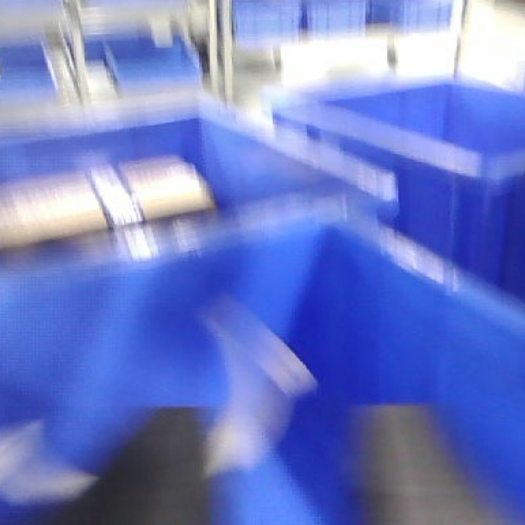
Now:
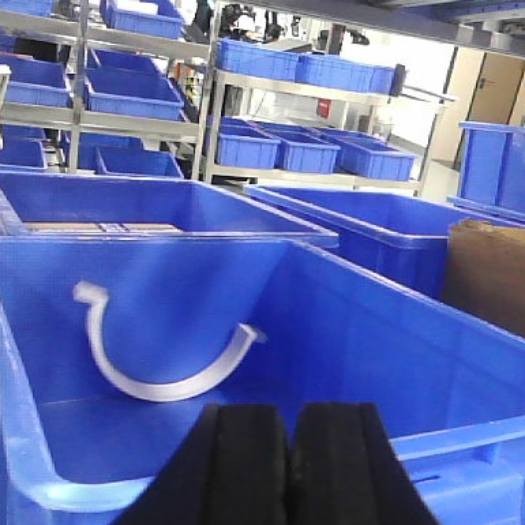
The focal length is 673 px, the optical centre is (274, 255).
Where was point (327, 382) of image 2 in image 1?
hidden
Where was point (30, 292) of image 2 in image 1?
out of view
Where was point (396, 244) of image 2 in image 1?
[476, 185]
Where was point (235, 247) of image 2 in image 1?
[256, 246]
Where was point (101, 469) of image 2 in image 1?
out of view
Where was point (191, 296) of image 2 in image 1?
[206, 323]
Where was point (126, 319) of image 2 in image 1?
[120, 373]
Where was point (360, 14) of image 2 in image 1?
out of view
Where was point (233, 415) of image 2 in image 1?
on the gripper
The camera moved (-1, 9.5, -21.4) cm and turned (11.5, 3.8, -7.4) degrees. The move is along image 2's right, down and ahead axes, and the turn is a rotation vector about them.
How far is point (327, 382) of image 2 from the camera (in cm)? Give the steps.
Same point in image 1: hidden, so can't triangulate
Depth ≈ 63.1 cm
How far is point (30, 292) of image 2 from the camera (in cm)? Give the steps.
Same point in image 1: out of view, so can't triangulate
Depth ≈ 60.5 cm
